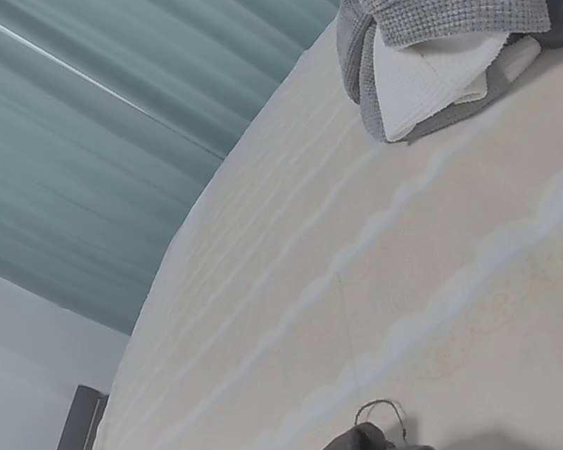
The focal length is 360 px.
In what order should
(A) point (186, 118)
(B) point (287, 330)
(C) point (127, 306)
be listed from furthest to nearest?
(C) point (127, 306), (A) point (186, 118), (B) point (287, 330)

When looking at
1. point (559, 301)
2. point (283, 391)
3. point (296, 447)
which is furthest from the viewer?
point (283, 391)

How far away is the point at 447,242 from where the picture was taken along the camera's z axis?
0.472 feet

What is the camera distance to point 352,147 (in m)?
0.29

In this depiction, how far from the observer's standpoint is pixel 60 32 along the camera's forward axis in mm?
1351

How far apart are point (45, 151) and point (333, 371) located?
1988 mm

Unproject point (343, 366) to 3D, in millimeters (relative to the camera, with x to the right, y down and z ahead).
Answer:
(28, 67, 162)

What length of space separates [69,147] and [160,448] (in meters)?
1.70

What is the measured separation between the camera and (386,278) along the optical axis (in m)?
0.17

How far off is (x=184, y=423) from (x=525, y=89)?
0.38 metres

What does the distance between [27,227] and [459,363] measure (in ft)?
7.96

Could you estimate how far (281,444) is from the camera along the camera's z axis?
0.17 meters

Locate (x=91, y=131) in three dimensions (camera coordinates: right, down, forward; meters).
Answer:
(-0.875, -0.435, 1.625)

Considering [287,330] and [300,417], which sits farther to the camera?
[287,330]

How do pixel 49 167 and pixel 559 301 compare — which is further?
pixel 49 167

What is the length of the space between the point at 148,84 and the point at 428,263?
158.8 centimetres

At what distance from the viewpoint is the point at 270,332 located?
0.828ft

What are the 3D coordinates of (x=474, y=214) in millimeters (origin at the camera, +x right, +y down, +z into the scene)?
(79, -6, 138)

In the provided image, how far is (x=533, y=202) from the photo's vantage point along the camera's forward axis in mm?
113

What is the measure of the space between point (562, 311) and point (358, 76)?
0.860 feet

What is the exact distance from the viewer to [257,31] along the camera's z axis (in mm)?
1330

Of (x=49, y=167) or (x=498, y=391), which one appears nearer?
(x=498, y=391)

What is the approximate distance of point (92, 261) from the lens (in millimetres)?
2117
